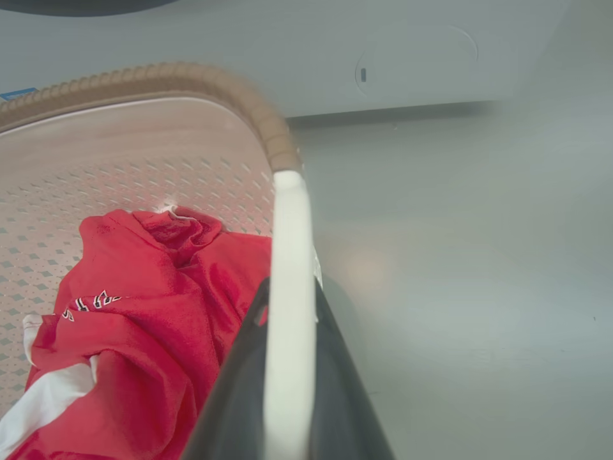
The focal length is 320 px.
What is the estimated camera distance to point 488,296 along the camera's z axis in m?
0.228

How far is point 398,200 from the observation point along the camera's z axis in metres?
0.256

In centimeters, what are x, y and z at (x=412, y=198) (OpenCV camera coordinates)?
(8.2, -2.4, 25.3)

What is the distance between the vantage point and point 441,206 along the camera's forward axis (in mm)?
246

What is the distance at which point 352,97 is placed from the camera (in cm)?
24.4

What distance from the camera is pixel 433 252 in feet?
0.785

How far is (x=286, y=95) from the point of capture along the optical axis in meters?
0.253

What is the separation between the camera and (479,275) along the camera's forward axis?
0.231m

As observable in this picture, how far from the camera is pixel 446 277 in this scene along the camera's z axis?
234 millimetres
